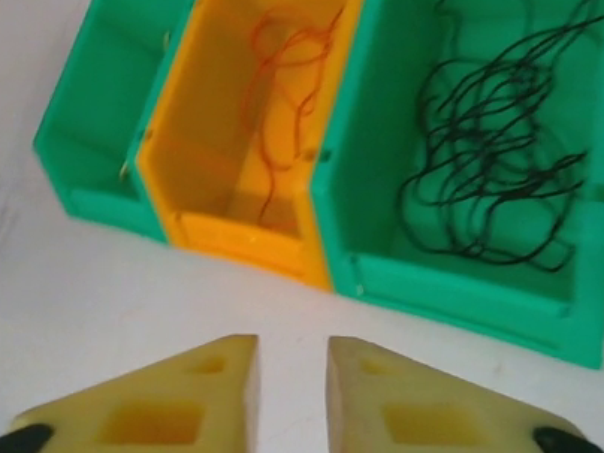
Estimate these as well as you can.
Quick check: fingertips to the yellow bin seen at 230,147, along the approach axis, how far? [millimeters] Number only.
277
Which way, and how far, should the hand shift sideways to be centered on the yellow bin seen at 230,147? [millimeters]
40 left
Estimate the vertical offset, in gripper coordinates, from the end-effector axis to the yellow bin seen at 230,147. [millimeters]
97 down
